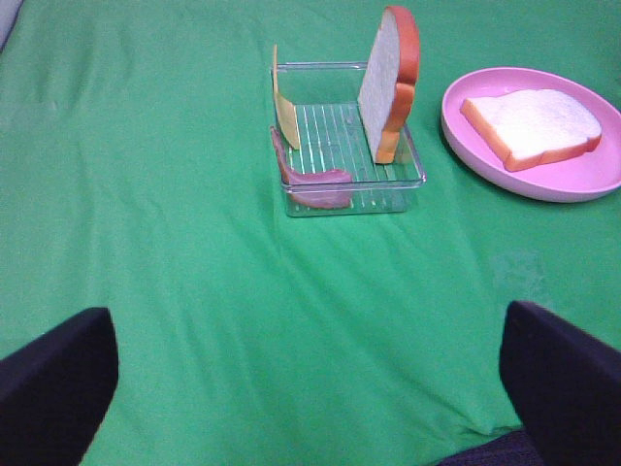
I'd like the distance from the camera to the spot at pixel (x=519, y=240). 45.6 cm
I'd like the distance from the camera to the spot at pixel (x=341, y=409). 34.6 cm
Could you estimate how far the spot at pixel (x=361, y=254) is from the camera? 43.4 cm
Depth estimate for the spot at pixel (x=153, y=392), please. 34.6 cm
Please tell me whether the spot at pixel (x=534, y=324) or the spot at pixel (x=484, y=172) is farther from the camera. the spot at pixel (x=484, y=172)
